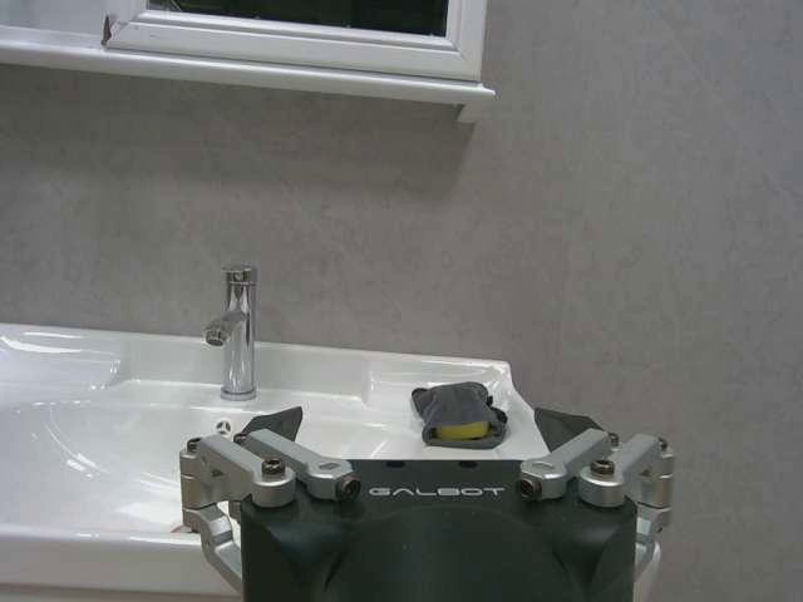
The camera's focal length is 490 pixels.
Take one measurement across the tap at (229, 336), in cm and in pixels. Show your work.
True size ≈ 19.1 cm
Opposite edges: (229, 399), (230, 266)
Size in the image = √((230 − 229)² + (399 − 266)²) = 133 px
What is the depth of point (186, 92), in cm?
73.2
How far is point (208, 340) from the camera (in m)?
0.589
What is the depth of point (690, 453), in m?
0.806
